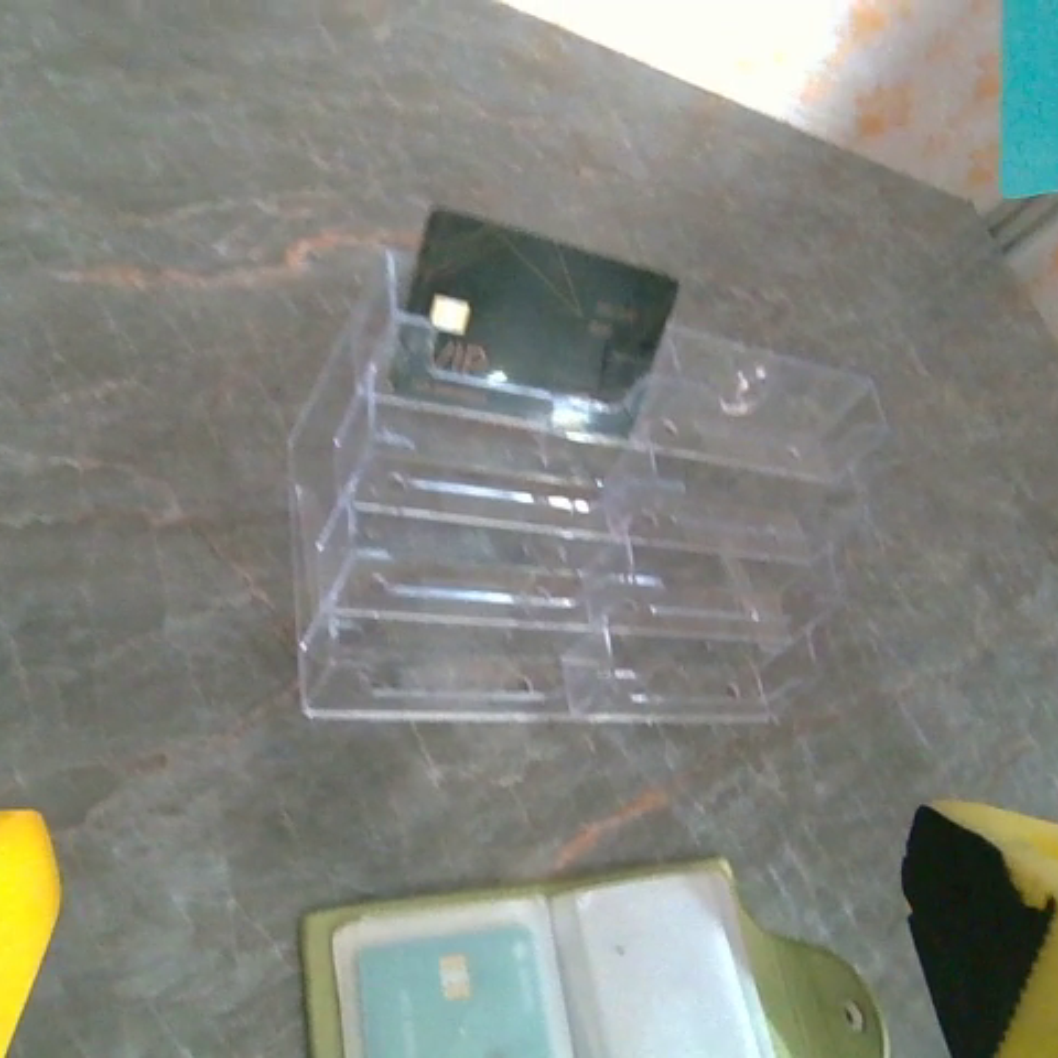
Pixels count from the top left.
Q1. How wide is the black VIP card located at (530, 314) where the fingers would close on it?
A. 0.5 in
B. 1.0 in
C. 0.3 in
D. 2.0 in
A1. D

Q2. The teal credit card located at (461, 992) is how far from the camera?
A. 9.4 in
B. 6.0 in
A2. A

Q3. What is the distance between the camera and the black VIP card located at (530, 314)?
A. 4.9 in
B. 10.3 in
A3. B

